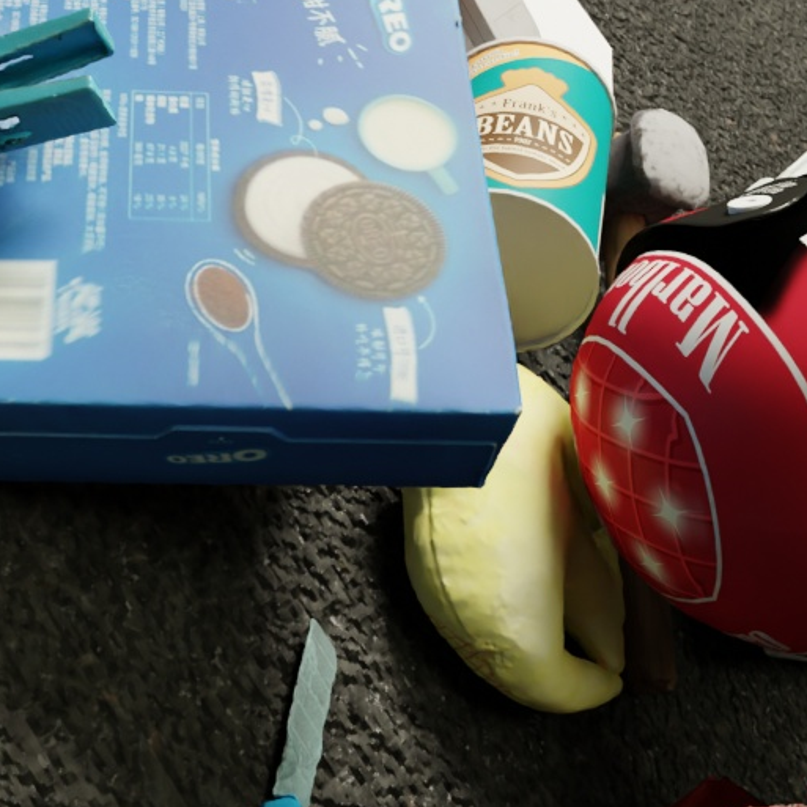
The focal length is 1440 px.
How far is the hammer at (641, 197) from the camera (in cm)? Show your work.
Edges: (666, 111), (630, 678)
Actual span parallel to the image plane ≈ 30.2 cm
Apparent span = √((666 - 630)² + (678 - 111)²) = 568 px
Distance from the camera = focal length × actual span / apparent span = 1440 × 30.2 / 568 = 76.6 cm
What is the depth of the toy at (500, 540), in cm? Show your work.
Edges: (519, 371), (622, 688)
Actual span parallel to the image plane ≈ 14.8 cm
Apparent span = √((622 - 519)² + (688 - 371)²) = 333 px
Distance from the camera = focal length × actual span / apparent span = 1440 × 14.8 / 333 = 64.0 cm
